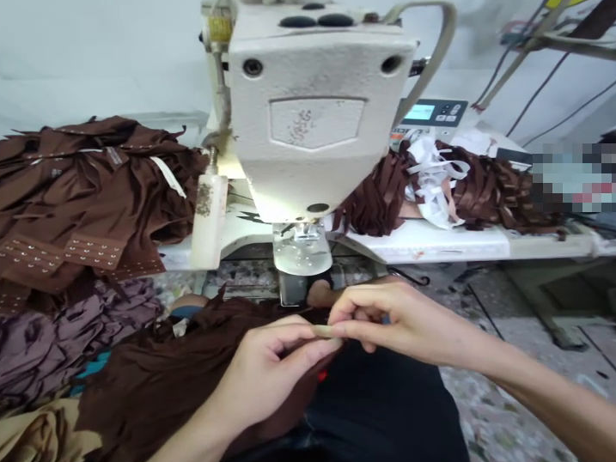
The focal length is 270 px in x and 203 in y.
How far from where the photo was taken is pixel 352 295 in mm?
288

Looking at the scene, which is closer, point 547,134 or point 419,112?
point 419,112

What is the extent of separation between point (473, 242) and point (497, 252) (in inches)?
1.83

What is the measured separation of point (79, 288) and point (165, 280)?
89.5 cm

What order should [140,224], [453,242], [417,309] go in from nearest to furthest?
[417,309] < [140,224] < [453,242]

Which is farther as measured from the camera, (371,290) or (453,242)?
(453,242)

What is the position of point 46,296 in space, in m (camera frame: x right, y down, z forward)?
(-0.366, 0.123, 0.353)

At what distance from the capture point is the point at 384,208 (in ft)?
1.63

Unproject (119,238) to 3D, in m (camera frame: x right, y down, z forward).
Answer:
(-0.255, 0.016, 0.342)

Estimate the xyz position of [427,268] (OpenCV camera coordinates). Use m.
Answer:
(0.511, 0.210, 1.295)

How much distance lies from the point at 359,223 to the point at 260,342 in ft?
0.99

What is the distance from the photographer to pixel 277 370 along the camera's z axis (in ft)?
0.90

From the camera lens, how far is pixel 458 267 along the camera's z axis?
43.79 inches

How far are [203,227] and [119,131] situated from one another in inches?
17.96

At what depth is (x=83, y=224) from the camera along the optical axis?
0.33 meters

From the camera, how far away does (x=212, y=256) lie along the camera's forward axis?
19.5cm

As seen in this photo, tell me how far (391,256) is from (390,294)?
23.7 centimetres

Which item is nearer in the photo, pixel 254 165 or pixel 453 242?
pixel 254 165

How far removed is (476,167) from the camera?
1.787ft

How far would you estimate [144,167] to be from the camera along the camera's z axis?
16.14 inches

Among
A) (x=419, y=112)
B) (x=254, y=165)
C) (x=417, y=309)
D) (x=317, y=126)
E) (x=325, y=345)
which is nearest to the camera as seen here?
(x=317, y=126)

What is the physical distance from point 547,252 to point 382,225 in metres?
0.29

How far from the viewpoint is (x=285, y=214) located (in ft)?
0.74
